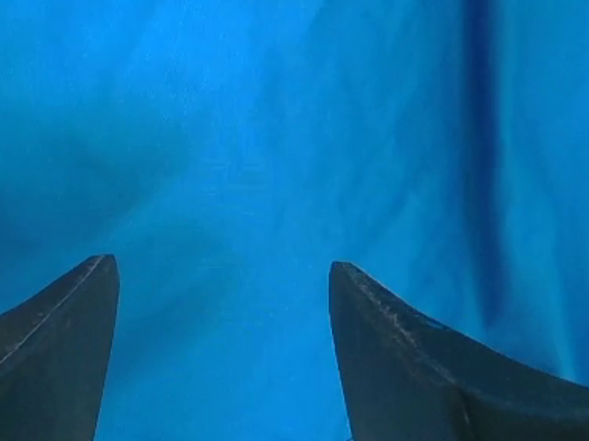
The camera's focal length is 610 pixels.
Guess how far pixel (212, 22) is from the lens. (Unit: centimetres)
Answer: 17.5 cm
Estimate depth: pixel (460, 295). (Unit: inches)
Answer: 12.1 in
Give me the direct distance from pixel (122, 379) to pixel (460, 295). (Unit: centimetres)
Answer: 17.2 cm
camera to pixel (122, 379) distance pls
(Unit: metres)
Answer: 0.209 m
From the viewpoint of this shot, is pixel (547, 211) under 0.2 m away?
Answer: no
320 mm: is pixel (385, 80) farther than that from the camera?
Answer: no
